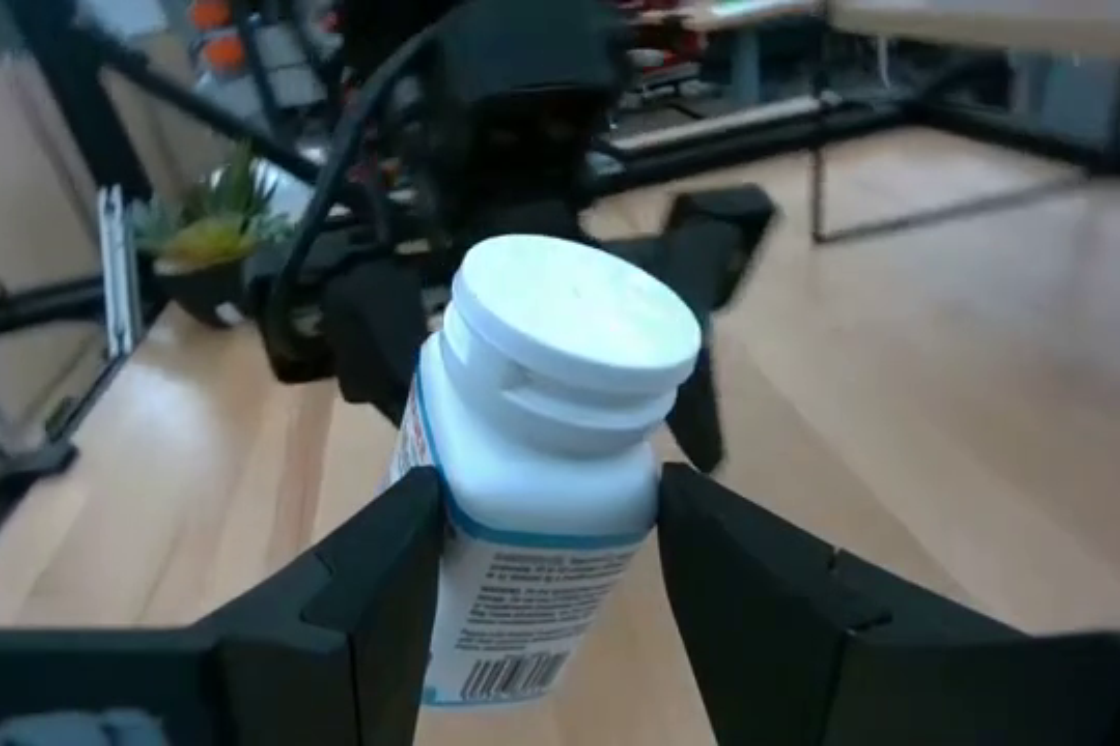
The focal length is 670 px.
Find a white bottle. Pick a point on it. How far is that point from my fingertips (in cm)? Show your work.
Where the fingertips would meet: at (544, 491), depth ≈ 10.9 cm
White bottle: at (563, 351), depth ≈ 8.9 cm
Ahead = object depth - fingertip depth = 8.9 - 10.9 = -2.0 cm
Right of the fingertips ≈ 0.1 cm
Down from the fingertips ≈ -2.2 cm
Distance = sqrt(ahead^2 + right^2 + down^2) = sqrt((-2.0)^2 + 0.1^2 + (-2.2)^2) = 3.0 cm
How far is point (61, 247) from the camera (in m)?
2.445
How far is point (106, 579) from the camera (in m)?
0.309
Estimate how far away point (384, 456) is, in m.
0.347
